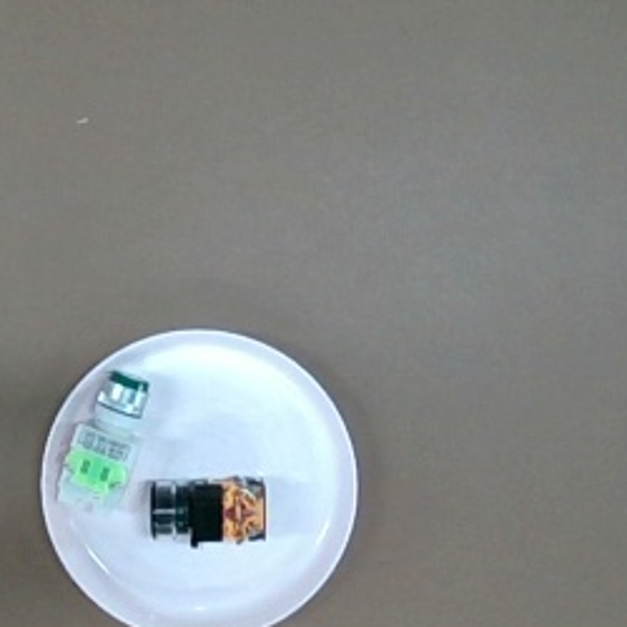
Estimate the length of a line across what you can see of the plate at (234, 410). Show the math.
Actual size ≈ 18.5 cm
Edges: (41, 486), (357, 486)
Size in the image = 357 − 41 = 316 px
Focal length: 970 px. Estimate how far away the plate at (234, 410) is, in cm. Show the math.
Distance = focal length × actual size ÷ size in the image = 970 × 18.5 ÷ 316 = 56.8 cm
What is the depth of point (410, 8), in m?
0.550
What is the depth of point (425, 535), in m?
0.583
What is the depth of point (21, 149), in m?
0.564
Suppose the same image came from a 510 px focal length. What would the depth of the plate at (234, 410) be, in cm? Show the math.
Distance = focal length × actual size ÷ size in the image = 510 × 18.5 ÷ 316 = 29.9 cm
